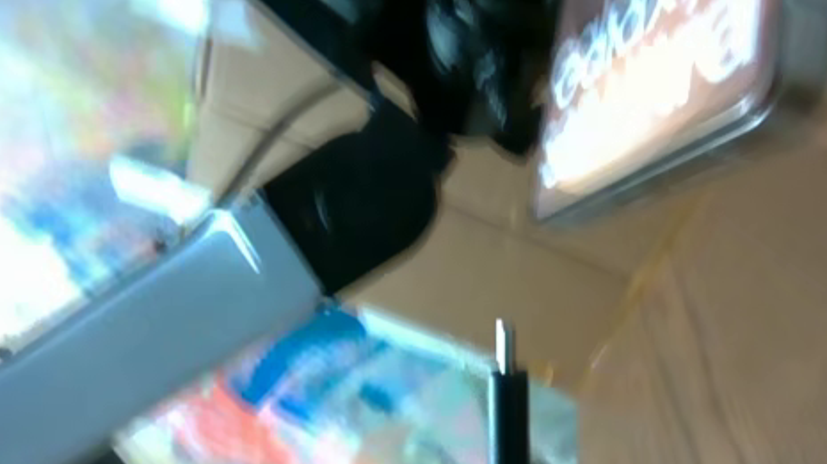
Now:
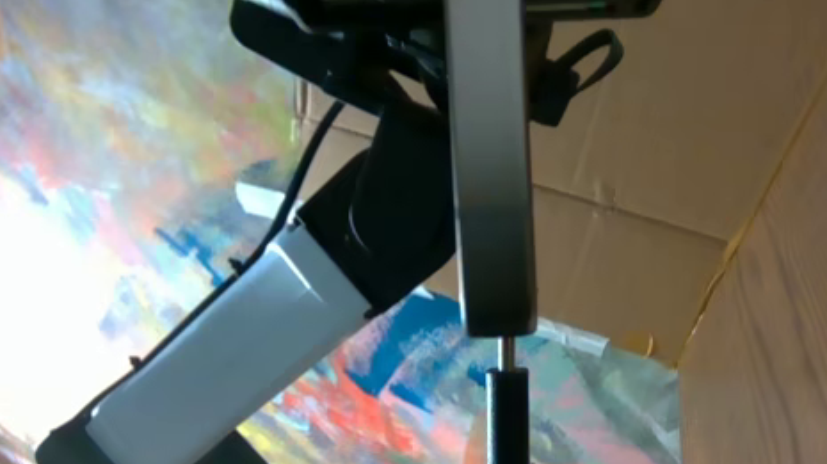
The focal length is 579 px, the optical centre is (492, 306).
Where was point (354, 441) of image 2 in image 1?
[224, 462]
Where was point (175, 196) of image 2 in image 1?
[30, 168]
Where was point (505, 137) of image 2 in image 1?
moved
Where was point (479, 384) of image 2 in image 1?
[371, 405]
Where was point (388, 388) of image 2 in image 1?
[269, 406]
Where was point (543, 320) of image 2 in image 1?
[444, 345]
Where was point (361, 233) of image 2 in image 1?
moved
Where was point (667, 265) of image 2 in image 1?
[574, 297]
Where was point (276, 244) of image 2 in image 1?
moved
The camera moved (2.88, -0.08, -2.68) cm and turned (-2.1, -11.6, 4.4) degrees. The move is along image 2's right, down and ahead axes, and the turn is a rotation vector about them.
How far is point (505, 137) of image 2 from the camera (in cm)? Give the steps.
Same point in image 1: it moved, so can't triangulate
Depth by eye ≈ 6.0 cm
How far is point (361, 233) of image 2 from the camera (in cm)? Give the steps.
Same point in image 1: it moved, so can't triangulate
Depth by eye ≈ 24.1 cm
